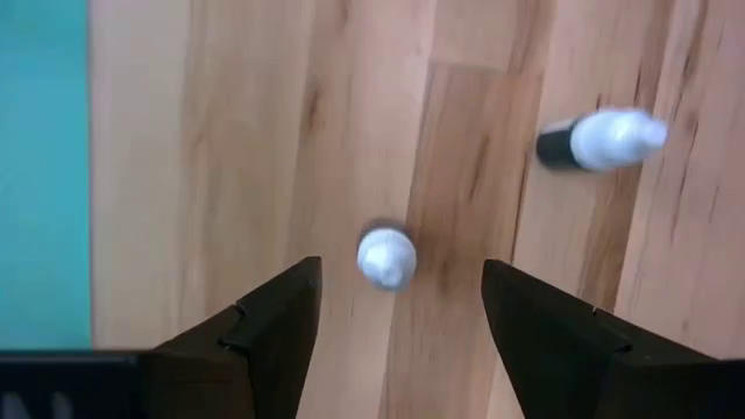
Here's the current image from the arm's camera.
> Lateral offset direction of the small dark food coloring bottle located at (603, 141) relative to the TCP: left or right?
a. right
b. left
a
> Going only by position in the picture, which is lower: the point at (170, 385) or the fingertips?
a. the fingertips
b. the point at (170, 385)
b
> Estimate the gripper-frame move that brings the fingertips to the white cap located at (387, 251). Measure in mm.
Left: 7 millimeters, up: 11 millimeters and back: 5 millimeters.
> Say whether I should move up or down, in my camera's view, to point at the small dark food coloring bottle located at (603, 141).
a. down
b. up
b
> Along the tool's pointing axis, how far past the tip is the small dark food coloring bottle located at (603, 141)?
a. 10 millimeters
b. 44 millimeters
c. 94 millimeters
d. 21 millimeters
a
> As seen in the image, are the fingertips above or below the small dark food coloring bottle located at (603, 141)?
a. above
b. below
b
